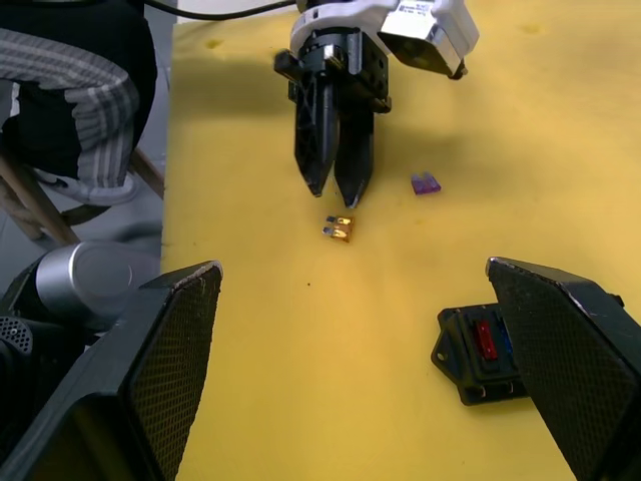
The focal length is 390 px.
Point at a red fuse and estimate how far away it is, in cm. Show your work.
Position in the image: (484, 340)
Opposite edges: (479, 321), (489, 360)
Apparent size = √((489 − 479)² + (360 − 321)²) = 40 px
Physical size ≈ 1.9 cm
Depth = focal length × physical size ÷ apparent size = 390 × 1.9 ÷ 40 = 18.5 cm
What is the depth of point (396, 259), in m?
0.248
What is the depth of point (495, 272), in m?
0.102
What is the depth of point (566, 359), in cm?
7.3
